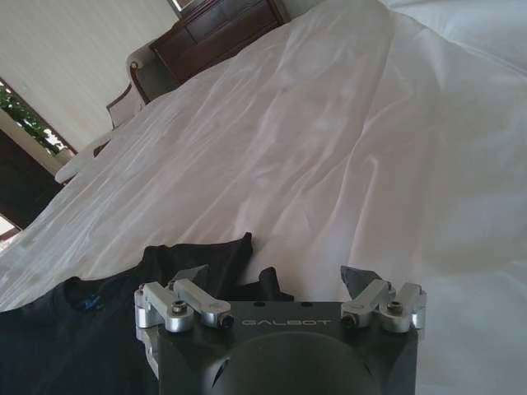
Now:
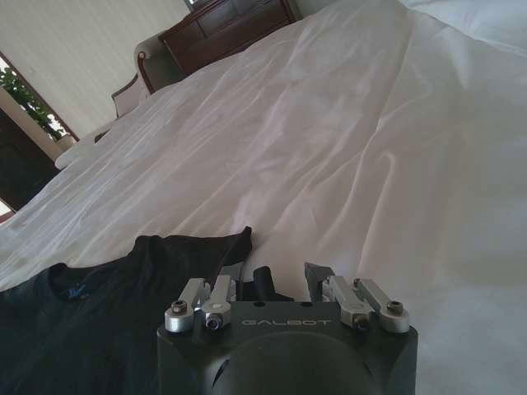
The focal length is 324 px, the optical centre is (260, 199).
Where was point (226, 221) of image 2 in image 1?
[228, 228]
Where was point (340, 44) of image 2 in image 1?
[326, 48]
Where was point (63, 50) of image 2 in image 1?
[56, 65]
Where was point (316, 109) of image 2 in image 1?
[306, 115]
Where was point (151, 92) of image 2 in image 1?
[146, 102]
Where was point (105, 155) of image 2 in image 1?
[106, 169]
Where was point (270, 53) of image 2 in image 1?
[260, 59]
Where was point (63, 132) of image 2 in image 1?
[61, 146]
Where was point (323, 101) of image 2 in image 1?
[312, 107]
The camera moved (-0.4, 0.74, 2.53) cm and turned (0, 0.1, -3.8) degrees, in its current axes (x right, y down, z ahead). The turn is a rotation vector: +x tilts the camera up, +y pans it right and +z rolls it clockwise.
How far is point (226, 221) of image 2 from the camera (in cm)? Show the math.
In image 1: (228, 228)
Lens distortion: small
With the camera's turn undone = (228, 228) rotated by (0, -0.1, 3.8) degrees = (226, 226)
Parallax in y = 226 − 221 = 5 px, too small to triangulate
Depth ≈ 37.5 cm
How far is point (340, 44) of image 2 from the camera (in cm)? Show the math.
In image 1: (326, 48)
Lens distortion: small
With the camera's turn undone = (326, 48) rotated by (0, -0.1, 3.8) degrees = (335, 53)
Parallax in y = 53 − 44 = 9 px, too small to triangulate
Depth ≈ 66.3 cm
